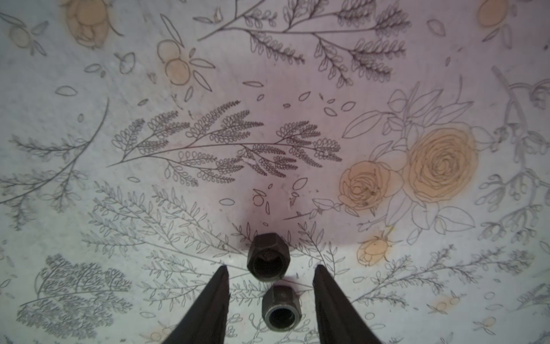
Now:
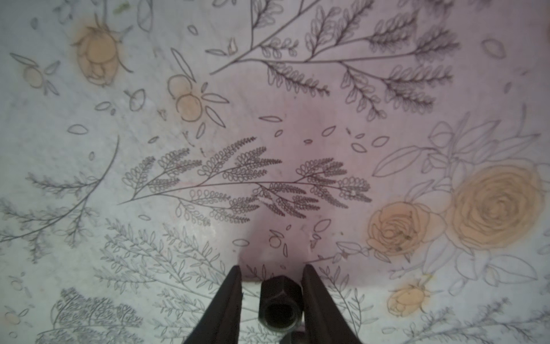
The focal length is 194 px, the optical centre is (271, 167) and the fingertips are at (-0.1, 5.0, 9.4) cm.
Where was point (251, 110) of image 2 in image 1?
[235, 75]
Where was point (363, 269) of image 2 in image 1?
[336, 223]
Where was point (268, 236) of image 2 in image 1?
[252, 195]
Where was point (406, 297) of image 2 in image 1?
[372, 248]
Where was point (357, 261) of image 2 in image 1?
[331, 216]
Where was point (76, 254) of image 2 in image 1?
[62, 219]
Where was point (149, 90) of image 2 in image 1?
[139, 53]
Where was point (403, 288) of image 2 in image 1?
[370, 240]
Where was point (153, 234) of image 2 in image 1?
[142, 196]
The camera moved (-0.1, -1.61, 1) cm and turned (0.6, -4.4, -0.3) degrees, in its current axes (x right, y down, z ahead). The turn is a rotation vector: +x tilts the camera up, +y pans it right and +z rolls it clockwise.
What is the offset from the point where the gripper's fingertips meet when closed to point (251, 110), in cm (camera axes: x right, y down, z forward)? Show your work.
Same point in image 1: (235, 75)
Lens distortion: small, but non-square pixels can throw off triangulation
Depth ≈ 7.8 cm
Right of the camera = (x − centre x) × depth ÷ focal length = (251 − 271) × 7.8 ÷ 194 = -0.8 cm
Down from the camera = (y − centre y) × depth ÷ focal length = (110 − 167) × 7.8 ÷ 194 = -2.3 cm
From the fingertips = (right, down, depth) − fingertips = (-0.8, -2.3, 7.8) − (-0.1, 5.0, 9.4) = (-0.7, -7.3, -1.6) cm
Between the fingers? no
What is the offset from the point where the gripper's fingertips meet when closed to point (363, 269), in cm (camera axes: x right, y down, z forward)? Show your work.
Same point in image 1: (336, 223)
Lens distortion: small
Corrected for the turn = (336, 223) rotated by (-0.6, 4.4, 0.3) degrees = (353, 227)
Disparity in y = 227 − 269 = -42 px
Pixels from centre = 227 − 167 = 60 px
Depth = (focal length × move down − pixels from centre × move ahead) ÷ disparity = (194 × (-1.61) − 60 × 1) ÷ (-42) = (-312.34 − 60) ÷ (-42) = -372.34 ÷ (-42) = 8.9 cm
Right of the camera ≈ 4.2 cm
Down from the camera ≈ 4.4 cm
From the fingertips = (right, down, depth) − fingertips = (4.2, 4.4, 8.9) − (-0.1, 5.0, 9.4) = (4.3, -0.6, -0.5) cm
Between the fingers? maybe
